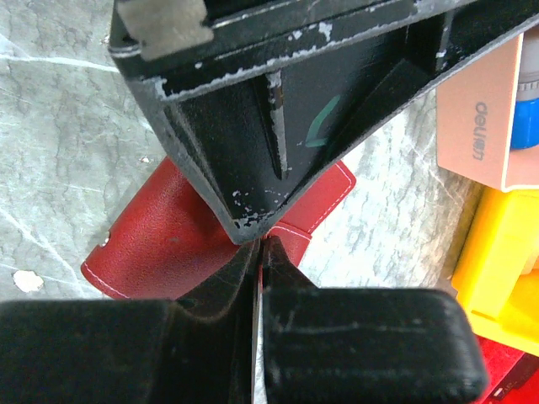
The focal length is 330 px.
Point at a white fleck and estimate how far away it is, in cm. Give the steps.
Position in the image: (27, 281)
Opposite edges: (17, 271), (37, 290)
Size in the image = sqrt((37 - 17)^2 + (290 - 271)^2) = 28 px
Physical size: about 1.1 cm
Distance from the camera = focal length * physical size / size in the image = 330 * 1.1 / 28 = 13.0 cm
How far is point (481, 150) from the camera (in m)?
0.168
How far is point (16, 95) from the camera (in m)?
0.108
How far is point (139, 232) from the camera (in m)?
0.127
